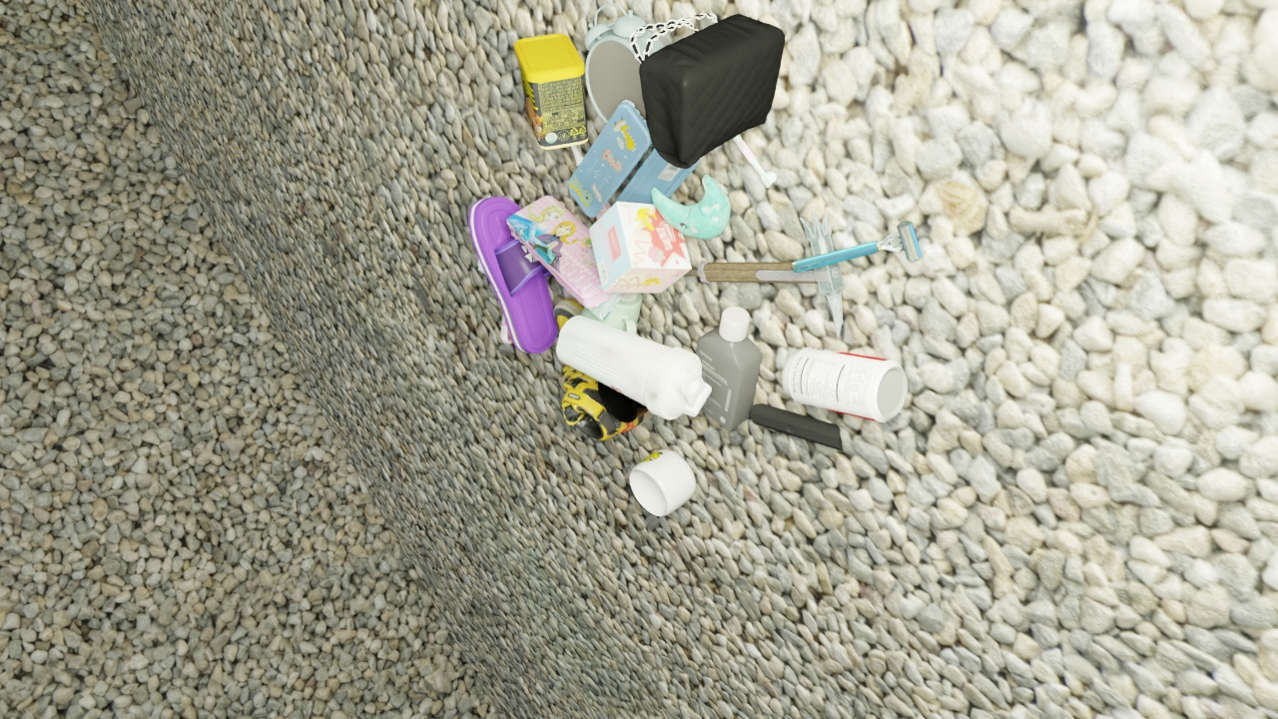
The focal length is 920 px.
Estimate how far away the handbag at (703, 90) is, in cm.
95.9
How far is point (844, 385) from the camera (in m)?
1.020
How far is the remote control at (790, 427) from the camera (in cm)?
119.5
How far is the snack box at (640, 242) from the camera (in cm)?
117.8
